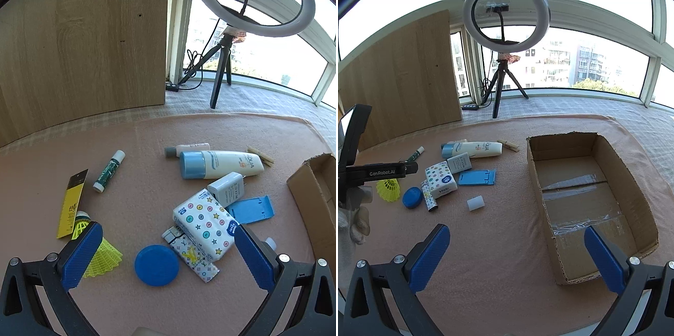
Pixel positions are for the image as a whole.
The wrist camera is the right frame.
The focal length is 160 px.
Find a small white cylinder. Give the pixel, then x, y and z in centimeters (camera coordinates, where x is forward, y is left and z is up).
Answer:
[476, 203], at (27.7, 5.4, -6.2)

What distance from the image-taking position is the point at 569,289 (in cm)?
16.8

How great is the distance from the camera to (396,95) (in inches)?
16.63

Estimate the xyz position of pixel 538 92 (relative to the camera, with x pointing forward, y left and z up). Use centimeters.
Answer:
(60.5, -13.0, 31.6)

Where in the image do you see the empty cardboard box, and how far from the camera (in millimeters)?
(643,196), 188 millimeters

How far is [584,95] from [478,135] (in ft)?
1.710

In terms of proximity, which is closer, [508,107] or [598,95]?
[508,107]

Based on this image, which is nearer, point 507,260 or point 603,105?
point 507,260

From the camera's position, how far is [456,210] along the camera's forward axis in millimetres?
282

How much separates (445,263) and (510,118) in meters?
0.437

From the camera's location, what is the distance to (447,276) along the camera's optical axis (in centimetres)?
19.8

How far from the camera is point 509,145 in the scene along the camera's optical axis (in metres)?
0.377

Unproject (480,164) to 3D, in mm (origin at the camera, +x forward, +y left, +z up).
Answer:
(357, 57, 8)

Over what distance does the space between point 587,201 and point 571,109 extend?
39.9 centimetres

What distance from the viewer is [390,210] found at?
0.290 metres

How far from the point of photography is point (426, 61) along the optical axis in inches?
14.97

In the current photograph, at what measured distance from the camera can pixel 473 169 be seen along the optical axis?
0.349 metres

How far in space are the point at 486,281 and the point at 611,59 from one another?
3.016 ft
